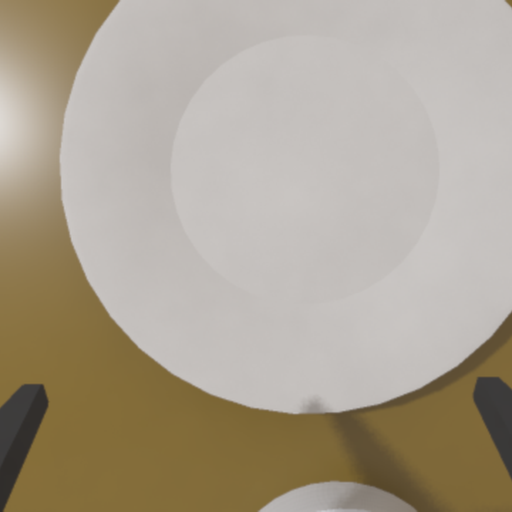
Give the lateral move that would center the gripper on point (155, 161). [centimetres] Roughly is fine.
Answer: Left: 4 cm
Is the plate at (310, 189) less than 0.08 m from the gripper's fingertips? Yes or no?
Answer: No
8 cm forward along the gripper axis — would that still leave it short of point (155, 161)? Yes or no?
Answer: Yes
